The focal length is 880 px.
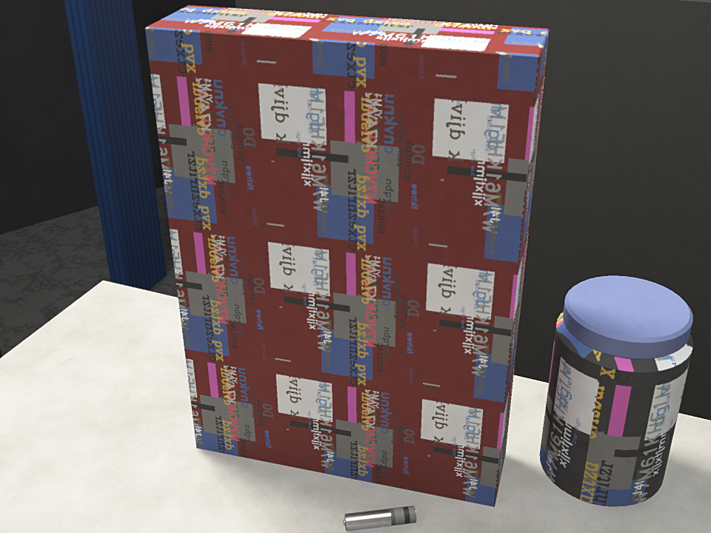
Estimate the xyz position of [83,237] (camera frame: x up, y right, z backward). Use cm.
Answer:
(8.2, -78.4, -252.3)

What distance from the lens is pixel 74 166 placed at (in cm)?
261.1

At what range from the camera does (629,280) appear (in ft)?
1.807

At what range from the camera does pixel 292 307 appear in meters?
0.527

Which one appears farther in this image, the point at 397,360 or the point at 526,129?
the point at 397,360

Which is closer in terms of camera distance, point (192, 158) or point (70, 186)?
point (192, 158)

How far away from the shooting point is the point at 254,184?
1.619 ft

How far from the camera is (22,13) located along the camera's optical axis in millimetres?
2348

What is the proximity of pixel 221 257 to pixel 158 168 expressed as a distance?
2.359 meters

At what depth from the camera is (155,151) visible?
2.768 metres

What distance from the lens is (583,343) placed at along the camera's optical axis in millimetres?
516

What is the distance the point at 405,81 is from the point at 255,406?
0.246 meters

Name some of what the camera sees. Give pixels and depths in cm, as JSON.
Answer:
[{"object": "box", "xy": [350, 236], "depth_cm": 49.2}]

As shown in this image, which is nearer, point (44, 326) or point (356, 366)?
point (356, 366)

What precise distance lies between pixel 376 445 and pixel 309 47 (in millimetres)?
257

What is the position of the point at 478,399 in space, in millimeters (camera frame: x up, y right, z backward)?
(-79, 73, -521)

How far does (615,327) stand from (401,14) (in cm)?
49.9

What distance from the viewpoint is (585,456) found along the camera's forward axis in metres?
0.540
